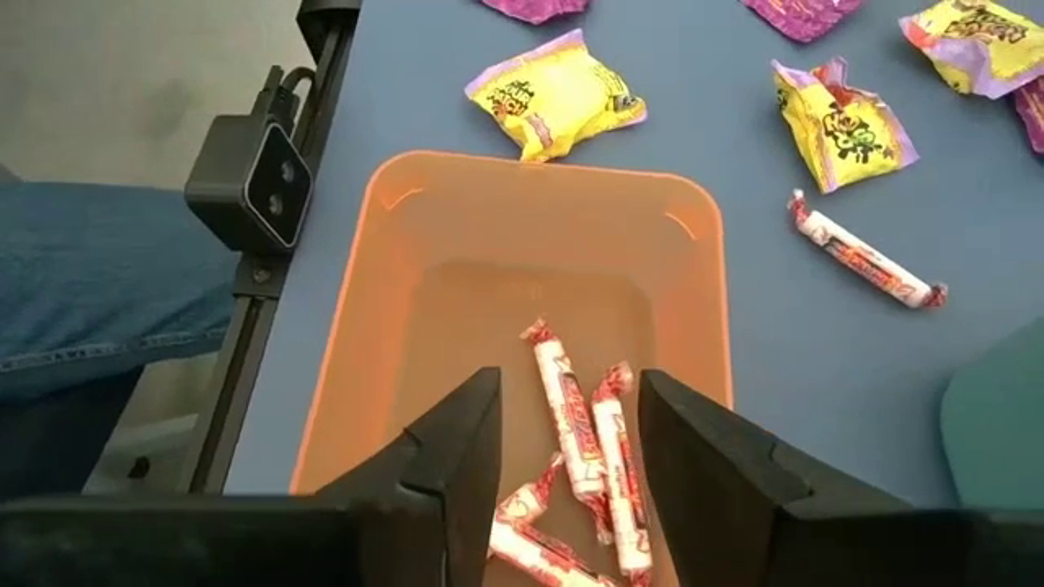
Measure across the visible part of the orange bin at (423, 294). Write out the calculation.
Real span ≈ 12.4 cm
Edge pixels: (333, 321), (726, 333)
Span in the image = √((726 - 333)² + (333 - 321)²) = 393 px
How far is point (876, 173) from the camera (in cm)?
27.6
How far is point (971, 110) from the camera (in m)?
0.302
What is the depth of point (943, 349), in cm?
24.0
